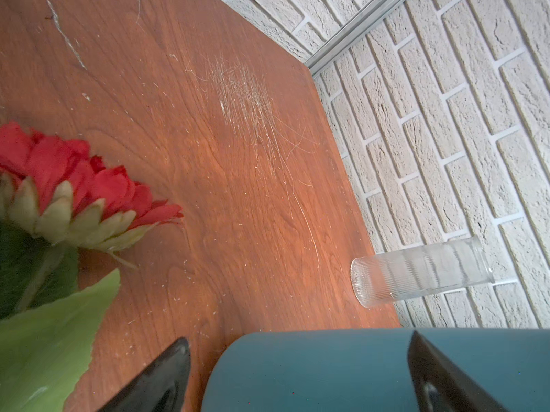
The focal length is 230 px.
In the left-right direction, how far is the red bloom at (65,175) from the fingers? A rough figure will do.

left: 11 cm

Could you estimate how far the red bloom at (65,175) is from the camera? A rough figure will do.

11 cm

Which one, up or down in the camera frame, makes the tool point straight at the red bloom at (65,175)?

up

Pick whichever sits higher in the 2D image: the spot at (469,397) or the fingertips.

the fingertips

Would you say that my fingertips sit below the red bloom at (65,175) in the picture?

yes

